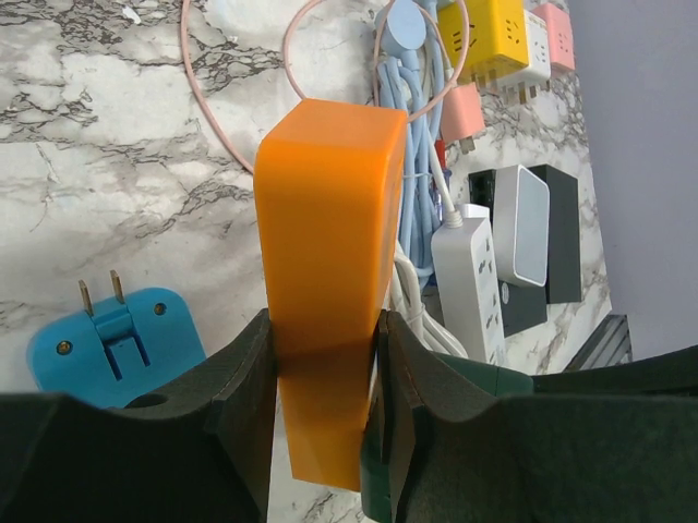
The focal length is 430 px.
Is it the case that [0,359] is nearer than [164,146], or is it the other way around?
[0,359]

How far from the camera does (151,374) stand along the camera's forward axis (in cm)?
19.2

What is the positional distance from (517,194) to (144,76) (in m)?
0.303

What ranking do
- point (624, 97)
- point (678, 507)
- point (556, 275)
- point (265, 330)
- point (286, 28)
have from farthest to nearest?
point (624, 97) → point (556, 275) → point (286, 28) → point (265, 330) → point (678, 507)

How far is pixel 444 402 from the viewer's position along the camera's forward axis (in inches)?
2.86

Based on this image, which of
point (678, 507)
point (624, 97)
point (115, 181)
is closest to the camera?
point (678, 507)

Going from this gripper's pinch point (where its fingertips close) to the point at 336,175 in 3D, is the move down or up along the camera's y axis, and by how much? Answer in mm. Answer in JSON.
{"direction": "up", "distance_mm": 39}

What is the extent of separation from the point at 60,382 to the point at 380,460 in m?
0.130

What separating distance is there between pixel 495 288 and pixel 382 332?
9.81 inches

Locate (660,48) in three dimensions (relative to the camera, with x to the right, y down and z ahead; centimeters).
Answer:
(42.3, -30.0, 58.1)

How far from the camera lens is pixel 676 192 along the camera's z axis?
24.33 inches

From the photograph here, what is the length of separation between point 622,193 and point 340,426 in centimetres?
68.6

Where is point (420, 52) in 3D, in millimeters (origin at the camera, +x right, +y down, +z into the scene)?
(58, -184, 365)

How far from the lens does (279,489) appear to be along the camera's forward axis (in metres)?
0.255

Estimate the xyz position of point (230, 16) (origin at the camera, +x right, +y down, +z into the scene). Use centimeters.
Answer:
(-7.0, -14.4, 24.4)

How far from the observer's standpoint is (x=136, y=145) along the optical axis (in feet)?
0.678

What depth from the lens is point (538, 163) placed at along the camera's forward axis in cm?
52.4

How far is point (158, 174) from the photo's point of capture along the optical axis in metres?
0.213

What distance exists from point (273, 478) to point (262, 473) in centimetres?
16.5

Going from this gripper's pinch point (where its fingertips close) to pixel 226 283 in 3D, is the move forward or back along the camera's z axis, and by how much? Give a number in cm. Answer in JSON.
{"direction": "forward", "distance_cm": 8.7}

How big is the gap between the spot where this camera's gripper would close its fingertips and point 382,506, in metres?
0.071

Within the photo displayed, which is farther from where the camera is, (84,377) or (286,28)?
(286,28)

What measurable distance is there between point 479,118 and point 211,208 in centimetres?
26.0

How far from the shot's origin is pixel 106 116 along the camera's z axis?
0.649 feet

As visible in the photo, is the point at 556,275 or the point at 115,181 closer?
the point at 115,181

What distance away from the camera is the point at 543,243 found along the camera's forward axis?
0.412 metres

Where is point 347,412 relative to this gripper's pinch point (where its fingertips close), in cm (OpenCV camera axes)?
(0.5, 3.3, 0.1)
